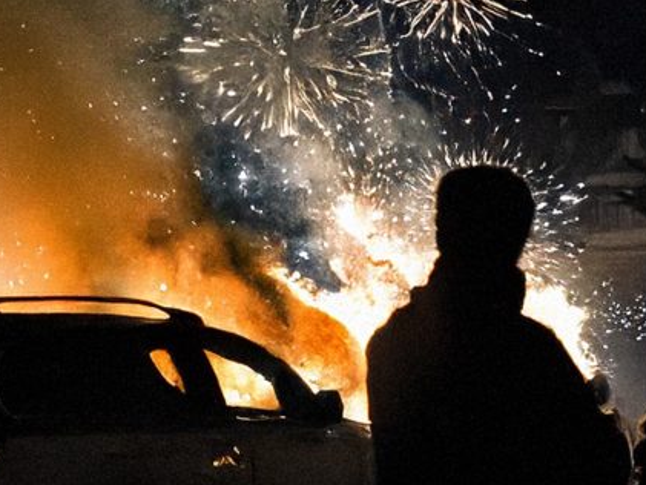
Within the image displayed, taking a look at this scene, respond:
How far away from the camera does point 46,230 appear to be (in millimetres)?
24286

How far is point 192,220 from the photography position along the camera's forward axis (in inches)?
935

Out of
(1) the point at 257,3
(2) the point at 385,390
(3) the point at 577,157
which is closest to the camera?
(2) the point at 385,390

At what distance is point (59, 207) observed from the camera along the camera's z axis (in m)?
24.4

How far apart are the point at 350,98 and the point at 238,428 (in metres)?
11.9

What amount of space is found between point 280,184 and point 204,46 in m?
3.75

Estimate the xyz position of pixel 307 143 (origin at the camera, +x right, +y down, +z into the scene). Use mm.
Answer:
(-219, -1419, 23545)

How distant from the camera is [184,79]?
75.9 feet

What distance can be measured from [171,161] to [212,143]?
0.69m

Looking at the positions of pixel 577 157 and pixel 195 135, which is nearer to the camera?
pixel 195 135

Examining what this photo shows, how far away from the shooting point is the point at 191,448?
340 inches

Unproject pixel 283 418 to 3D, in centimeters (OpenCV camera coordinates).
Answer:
(-23, 100, 938)

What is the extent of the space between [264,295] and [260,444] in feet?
42.4

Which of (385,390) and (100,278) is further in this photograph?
(100,278)

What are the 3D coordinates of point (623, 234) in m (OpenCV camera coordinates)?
(9.99, -0.28, 54.39)

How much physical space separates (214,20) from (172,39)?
242cm

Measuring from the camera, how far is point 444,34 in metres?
19.4

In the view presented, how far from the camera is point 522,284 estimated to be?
11.1 ft

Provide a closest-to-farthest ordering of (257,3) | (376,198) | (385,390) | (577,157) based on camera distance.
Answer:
(385,390), (257,3), (376,198), (577,157)

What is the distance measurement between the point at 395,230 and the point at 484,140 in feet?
81.7

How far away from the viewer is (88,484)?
7.95 meters

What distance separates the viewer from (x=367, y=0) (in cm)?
1981
